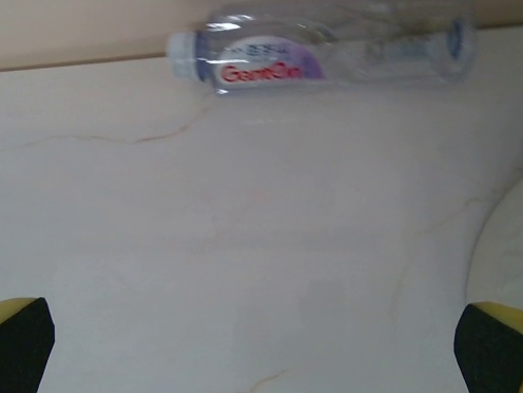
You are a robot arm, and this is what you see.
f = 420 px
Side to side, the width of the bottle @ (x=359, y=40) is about 4.9 centimeters.
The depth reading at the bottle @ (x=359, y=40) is 23.4 centimeters.
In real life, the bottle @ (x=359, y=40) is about 18.2 centimeters long.
